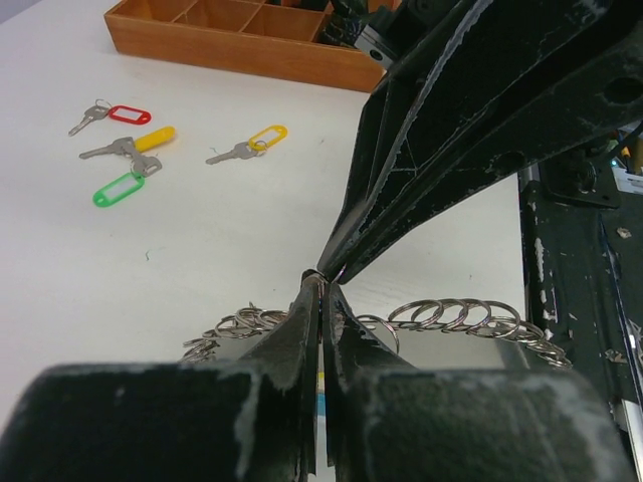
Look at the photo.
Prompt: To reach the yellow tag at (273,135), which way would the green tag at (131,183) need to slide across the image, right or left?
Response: right

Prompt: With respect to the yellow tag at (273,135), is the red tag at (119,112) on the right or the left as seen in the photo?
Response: left

